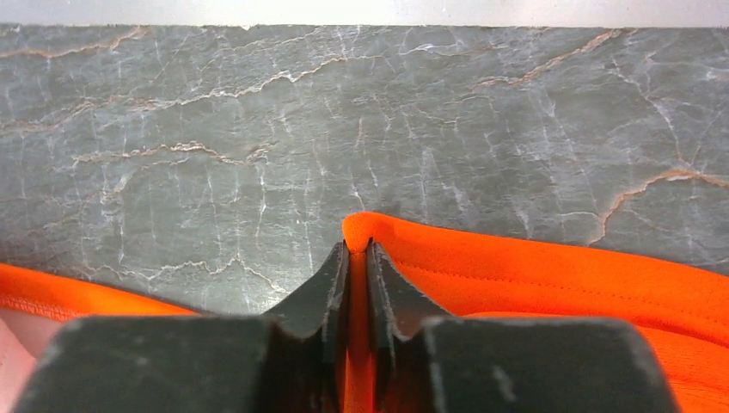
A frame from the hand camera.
Looking through the camera, the jacket at [550, 275] is about 13.7 cm away.
Looking through the camera, the bare table at [344, 112] is about 16.6 cm away.
Looking through the camera, the surface at [317, 103] is about 16.9 cm away.
Looking through the camera, the surface at [649, 101] is about 14.2 cm away.
Looking through the camera, the surface at [666, 314] is about 12.9 cm away.
Looking through the camera, the surface at [262, 172] is about 17.0 cm away.
